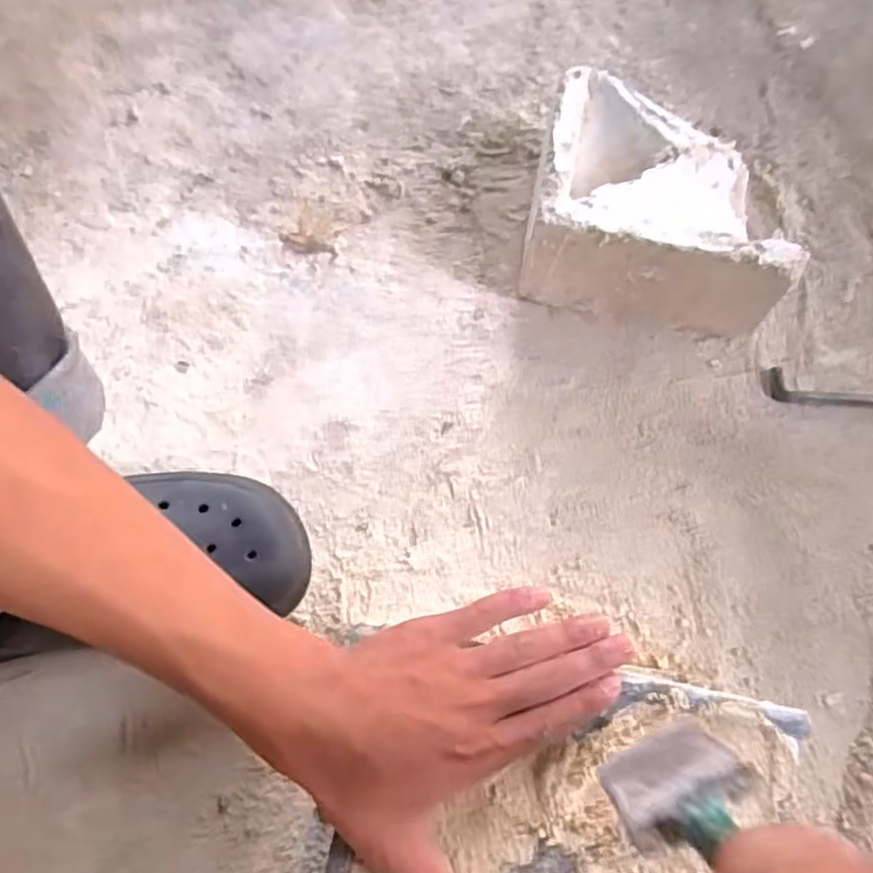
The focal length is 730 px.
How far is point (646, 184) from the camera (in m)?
0.552
